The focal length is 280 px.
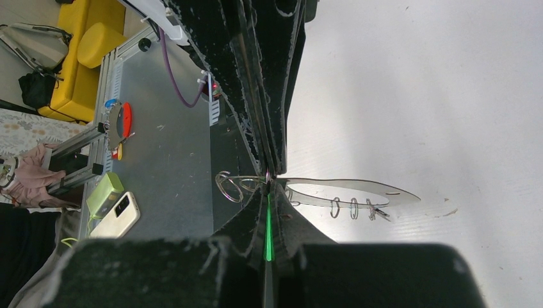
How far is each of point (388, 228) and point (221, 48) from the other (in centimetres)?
34.4

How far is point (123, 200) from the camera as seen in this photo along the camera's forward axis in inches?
25.38

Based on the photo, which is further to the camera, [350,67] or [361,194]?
[350,67]

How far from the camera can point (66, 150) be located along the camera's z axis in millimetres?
851

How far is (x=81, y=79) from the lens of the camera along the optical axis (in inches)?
85.46

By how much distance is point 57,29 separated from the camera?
2.26m

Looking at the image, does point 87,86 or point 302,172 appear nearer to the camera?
point 302,172

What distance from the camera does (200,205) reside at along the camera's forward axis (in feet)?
1.76

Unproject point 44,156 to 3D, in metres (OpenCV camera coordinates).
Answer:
(-0.715, -0.001, 0.860)

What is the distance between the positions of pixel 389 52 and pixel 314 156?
20.1cm

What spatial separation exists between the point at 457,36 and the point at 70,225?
1.12 metres

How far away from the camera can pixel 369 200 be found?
38.5cm

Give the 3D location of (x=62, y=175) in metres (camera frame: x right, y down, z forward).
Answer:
(-0.633, 0.057, 0.828)

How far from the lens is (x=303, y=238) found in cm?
7.9

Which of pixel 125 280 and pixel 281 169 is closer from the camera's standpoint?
pixel 125 280

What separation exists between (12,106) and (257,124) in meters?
2.80

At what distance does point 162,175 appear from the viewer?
617 mm

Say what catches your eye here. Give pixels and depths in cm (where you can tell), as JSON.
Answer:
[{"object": "phone", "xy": [118, 215], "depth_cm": 64.0}, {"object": "keyring", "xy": [232, 187]}]
